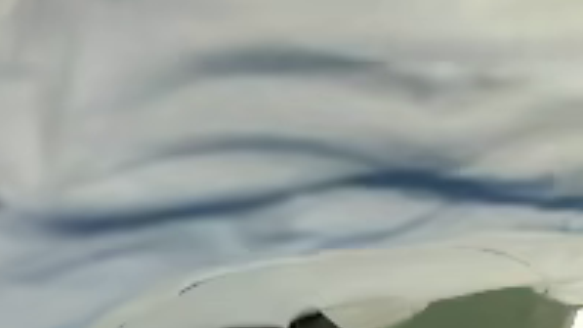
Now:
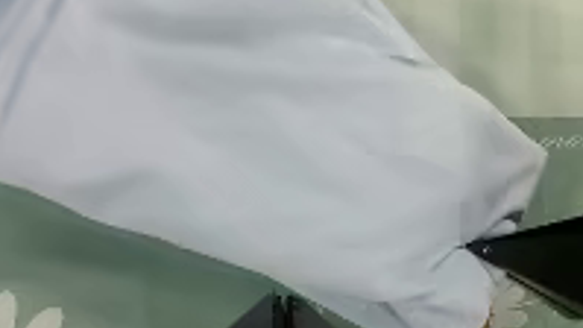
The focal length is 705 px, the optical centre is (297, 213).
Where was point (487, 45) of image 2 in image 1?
out of view
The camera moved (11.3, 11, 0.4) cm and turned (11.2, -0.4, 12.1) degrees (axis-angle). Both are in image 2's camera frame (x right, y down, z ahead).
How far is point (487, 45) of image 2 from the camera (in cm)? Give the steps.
In image 1: out of view, so can't triangulate
Depth ~ 46.9 cm
